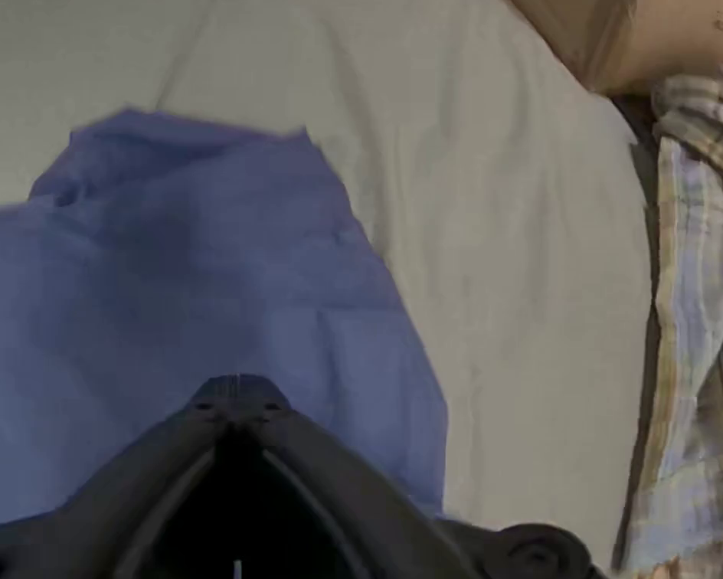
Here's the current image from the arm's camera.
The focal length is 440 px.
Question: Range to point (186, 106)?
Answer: Approx. 27.4 centimetres

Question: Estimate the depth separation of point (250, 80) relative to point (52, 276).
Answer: Approx. 9.1 centimetres

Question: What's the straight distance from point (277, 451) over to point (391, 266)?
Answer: Approx. 17.3 centimetres

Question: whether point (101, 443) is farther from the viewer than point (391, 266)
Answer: No

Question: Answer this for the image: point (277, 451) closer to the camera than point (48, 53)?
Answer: Yes

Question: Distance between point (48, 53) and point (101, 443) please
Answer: Approx. 36.1 centimetres

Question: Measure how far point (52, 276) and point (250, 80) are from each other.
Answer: Approx. 20.4 centimetres

